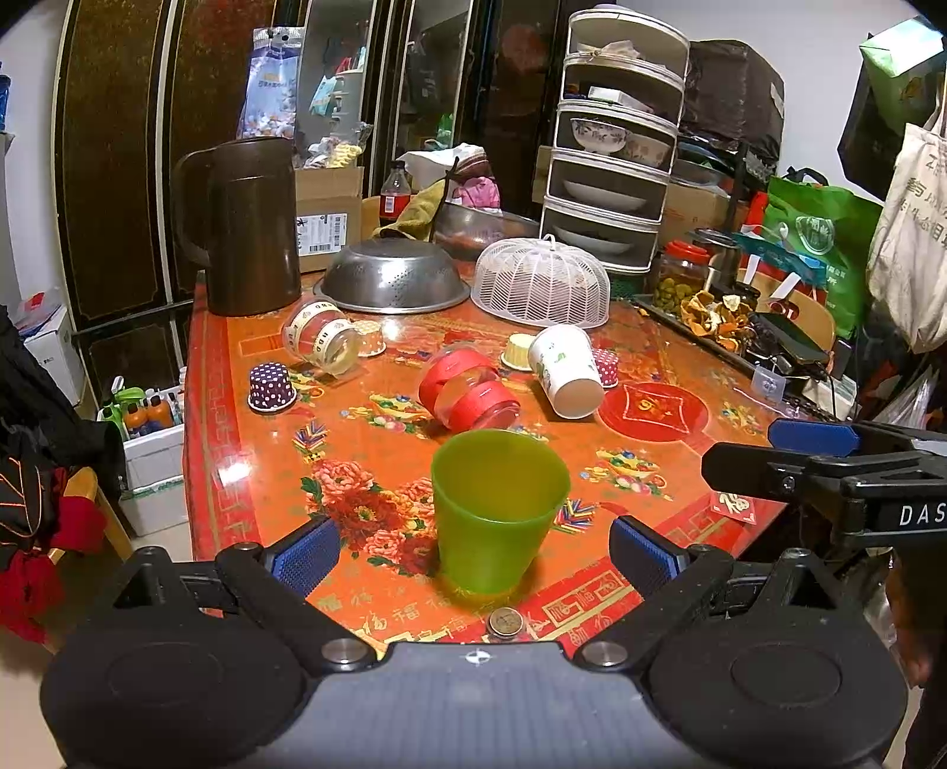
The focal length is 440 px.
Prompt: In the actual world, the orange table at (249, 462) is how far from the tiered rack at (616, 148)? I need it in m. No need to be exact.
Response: 0.71 metres

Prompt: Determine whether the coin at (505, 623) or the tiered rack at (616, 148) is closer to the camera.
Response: the coin

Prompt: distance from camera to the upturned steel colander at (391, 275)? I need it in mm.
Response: 592 millimetres

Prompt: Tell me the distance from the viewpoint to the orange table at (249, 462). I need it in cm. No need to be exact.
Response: 32 centimetres

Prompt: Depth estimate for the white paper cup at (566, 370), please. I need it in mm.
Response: 396 millimetres

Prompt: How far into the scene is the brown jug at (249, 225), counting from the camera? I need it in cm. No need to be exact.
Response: 50 centimetres

